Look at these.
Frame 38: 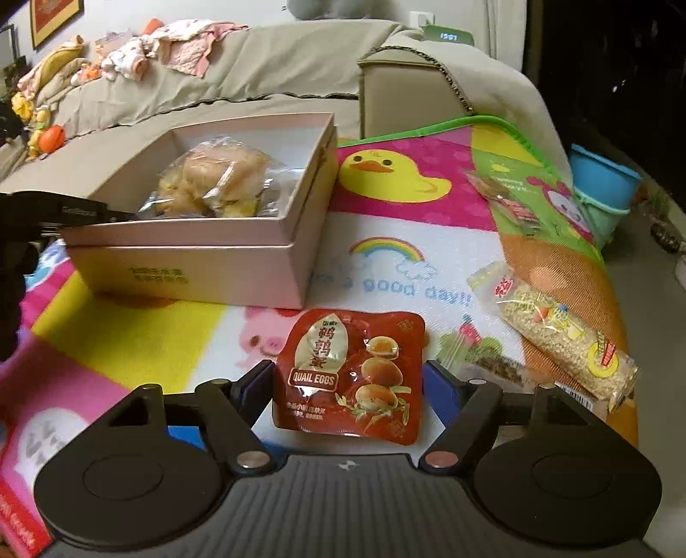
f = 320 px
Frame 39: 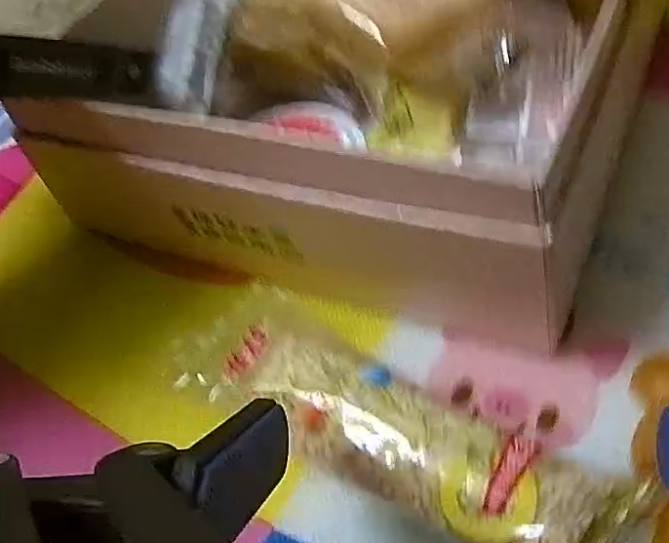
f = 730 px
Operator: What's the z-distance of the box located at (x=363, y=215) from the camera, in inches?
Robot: Depth: 7 inches.
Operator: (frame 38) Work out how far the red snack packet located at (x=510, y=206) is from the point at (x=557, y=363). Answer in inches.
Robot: It comes to 7 inches.
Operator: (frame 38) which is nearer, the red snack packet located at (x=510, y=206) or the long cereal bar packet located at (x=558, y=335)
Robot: The long cereal bar packet, by the look of it.
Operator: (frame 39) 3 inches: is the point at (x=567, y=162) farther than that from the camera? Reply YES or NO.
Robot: YES
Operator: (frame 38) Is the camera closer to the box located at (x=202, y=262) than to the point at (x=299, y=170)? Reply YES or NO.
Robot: YES
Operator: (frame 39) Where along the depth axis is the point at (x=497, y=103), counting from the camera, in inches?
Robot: 9 inches or so.
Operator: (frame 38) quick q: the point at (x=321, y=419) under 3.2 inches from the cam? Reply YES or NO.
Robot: NO
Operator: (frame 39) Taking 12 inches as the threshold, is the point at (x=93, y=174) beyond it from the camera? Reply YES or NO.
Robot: NO
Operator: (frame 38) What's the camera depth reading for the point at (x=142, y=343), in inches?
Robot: It's about 7 inches away.
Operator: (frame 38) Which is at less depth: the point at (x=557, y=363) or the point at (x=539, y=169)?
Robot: The point at (x=557, y=363).
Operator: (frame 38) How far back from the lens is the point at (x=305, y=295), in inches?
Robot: It's roughly 8 inches from the lens.
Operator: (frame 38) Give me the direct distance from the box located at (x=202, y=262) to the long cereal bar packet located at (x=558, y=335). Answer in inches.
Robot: About 9 inches apart.
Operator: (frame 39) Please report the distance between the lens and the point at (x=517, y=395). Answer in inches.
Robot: Roughly 8 inches.
